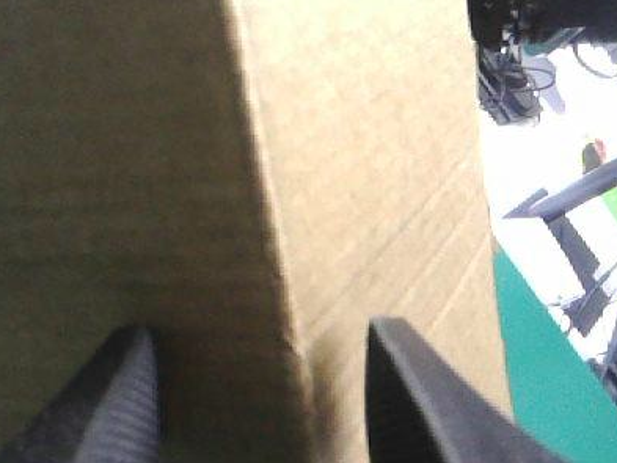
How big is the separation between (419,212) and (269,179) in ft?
0.261

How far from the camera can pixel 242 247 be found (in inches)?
4.17

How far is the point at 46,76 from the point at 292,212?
0.039 meters

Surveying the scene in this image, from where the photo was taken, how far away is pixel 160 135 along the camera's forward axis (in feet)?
0.337

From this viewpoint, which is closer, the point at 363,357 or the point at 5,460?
the point at 5,460

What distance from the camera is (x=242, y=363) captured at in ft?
0.373

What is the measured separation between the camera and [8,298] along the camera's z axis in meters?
0.123

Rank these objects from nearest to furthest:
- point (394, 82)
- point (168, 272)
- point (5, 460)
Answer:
1. point (5, 460)
2. point (168, 272)
3. point (394, 82)

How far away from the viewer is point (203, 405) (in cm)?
11.9

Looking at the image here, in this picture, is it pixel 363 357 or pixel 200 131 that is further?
pixel 363 357

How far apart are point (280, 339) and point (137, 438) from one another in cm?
2.3

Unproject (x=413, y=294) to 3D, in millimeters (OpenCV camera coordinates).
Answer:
(22, 13, 169)

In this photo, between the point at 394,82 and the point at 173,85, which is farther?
the point at 394,82

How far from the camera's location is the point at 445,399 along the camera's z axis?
0.093 meters

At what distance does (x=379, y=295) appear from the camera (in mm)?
147

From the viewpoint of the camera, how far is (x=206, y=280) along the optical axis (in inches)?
4.31

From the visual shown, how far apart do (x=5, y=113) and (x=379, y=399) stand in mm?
67

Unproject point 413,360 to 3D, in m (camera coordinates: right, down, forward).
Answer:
(0.013, 0.016, 0.102)

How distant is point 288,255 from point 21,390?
0.183ft

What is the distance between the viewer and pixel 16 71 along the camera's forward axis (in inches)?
4.16

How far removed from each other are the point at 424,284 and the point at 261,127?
0.286ft

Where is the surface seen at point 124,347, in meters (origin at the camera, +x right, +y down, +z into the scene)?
(-0.025, 0.016, 0.106)

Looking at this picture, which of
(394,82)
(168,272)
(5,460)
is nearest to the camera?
(5,460)
